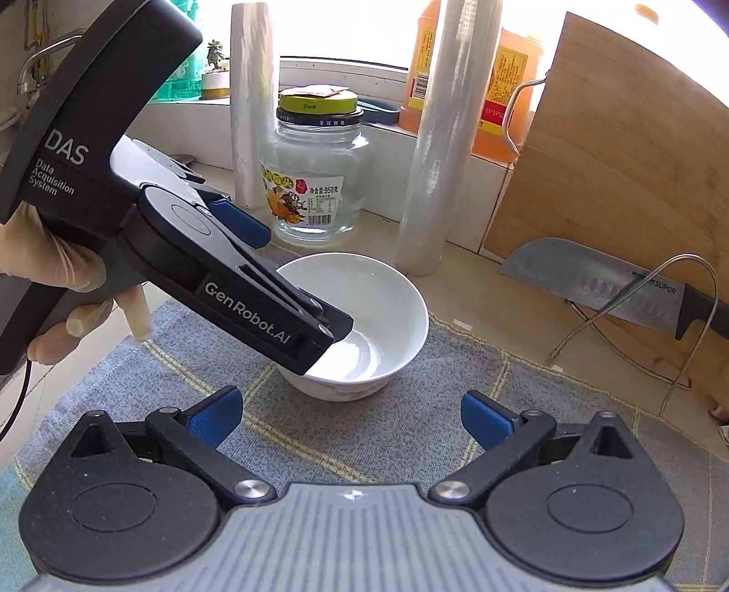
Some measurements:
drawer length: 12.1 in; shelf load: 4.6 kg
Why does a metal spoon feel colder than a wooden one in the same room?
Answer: Metal carries heat away from your hand faster than wood does.
Estimate depth: the plain white bowl @ <387, 310>. Measure in centimetres. Roughly is fine. Answer in JSON.
Answer: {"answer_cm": 24}
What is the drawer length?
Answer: 12.1 in
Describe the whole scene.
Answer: A white cup stands on a grey cloth with yellowish lines, and a black device held by a gloved hand reaches in from the left. Behind it are a glass jar with a lid, rolls of clear plastic, orange bottles, and a large knife in front of a wooden board. The black jaws of a gripper with blue tips fill the bottom of the view.
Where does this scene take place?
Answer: On a kitchen counter by a window
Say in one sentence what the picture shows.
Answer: A hand-held gripper is reaching to a white cup on a grey cloth, with a glass jar, a knife and a wooden board behind it.
